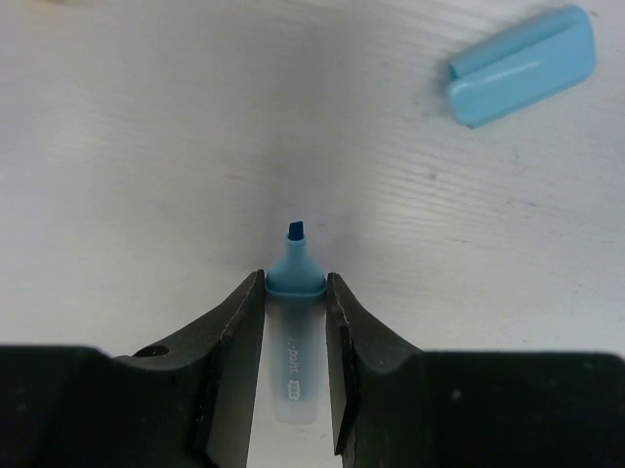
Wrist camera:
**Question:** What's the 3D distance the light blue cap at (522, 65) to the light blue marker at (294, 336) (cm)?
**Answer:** Close to 11.8 centimetres.

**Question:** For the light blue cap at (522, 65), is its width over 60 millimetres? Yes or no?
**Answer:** no

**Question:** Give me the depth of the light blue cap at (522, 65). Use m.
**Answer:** Roughly 0.114 metres.

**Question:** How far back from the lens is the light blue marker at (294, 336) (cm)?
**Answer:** 14.6 centimetres, roughly.

